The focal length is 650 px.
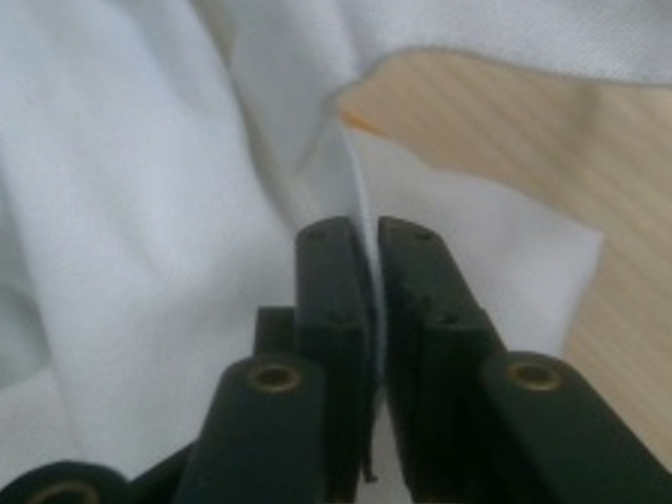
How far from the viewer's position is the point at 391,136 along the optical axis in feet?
0.593

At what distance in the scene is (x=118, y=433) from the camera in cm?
8.5

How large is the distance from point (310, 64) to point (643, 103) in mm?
147

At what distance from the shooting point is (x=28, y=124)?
0.090 m

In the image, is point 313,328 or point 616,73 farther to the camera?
point 616,73

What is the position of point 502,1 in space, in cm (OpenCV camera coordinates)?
(2.2, -3.3, 8.5)

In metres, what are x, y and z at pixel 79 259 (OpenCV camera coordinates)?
(-0.034, 0.001, 0.086)

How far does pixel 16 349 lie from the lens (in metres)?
0.099

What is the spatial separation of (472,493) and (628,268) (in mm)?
120

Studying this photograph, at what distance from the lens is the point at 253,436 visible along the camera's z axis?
0.060m

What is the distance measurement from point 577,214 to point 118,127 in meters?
0.127

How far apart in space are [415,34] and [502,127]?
0.113m

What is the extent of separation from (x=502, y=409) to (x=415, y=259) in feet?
0.099

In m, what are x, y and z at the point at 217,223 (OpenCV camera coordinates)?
(-0.017, -0.004, 0.094)

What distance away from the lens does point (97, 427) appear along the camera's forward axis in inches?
3.33

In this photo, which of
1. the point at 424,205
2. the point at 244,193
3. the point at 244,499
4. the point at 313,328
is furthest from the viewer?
the point at 424,205

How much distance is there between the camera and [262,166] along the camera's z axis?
101 millimetres

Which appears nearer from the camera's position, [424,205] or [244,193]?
[244,193]

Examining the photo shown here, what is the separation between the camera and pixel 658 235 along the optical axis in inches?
7.02

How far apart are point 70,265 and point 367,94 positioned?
118mm

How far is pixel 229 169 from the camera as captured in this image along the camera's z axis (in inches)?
3.80

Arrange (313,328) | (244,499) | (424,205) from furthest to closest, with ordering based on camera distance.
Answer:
(424,205) → (313,328) → (244,499)
